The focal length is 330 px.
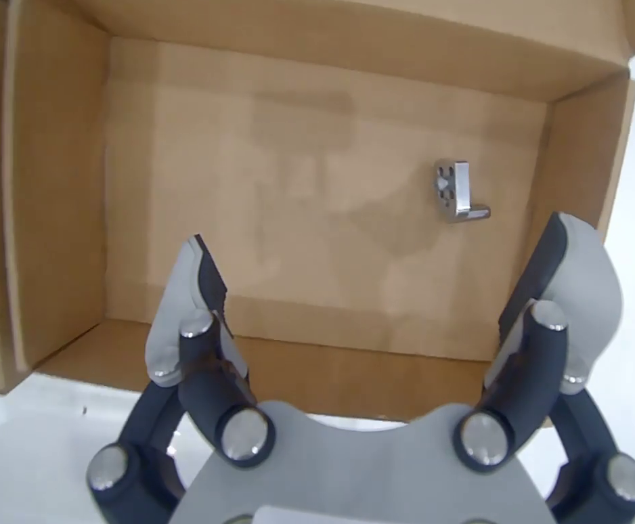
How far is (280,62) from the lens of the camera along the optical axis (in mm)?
199

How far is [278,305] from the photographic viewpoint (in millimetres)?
247

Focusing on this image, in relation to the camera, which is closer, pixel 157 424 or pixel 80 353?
pixel 157 424

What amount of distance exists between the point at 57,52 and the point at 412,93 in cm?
21.1

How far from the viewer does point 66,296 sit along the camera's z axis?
220mm

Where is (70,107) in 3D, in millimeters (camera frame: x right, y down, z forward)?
(-145, -89, 190)

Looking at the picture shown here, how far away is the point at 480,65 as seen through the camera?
0.531ft

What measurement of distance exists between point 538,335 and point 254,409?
63 mm

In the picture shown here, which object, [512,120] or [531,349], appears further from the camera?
[512,120]

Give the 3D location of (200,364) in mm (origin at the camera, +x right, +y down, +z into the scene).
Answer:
(-26, 24, 82)

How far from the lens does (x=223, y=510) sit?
0.190 feet

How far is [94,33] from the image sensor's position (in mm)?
190

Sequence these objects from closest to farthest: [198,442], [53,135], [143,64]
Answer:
1. [53,135]
2. [143,64]
3. [198,442]

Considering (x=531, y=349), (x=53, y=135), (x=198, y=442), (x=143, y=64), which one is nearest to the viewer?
(x=531, y=349)

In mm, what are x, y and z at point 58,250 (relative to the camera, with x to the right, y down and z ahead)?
(-154, -7, 207)

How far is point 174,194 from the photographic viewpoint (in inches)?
9.06

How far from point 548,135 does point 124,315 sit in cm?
33.3

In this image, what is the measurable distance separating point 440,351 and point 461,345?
1.7 centimetres

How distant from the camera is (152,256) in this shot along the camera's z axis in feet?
0.801

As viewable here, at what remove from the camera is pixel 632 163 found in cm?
20.0

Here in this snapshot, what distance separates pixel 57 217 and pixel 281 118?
14.9 cm

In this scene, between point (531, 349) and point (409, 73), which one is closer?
point (531, 349)

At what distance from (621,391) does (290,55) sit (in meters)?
0.376
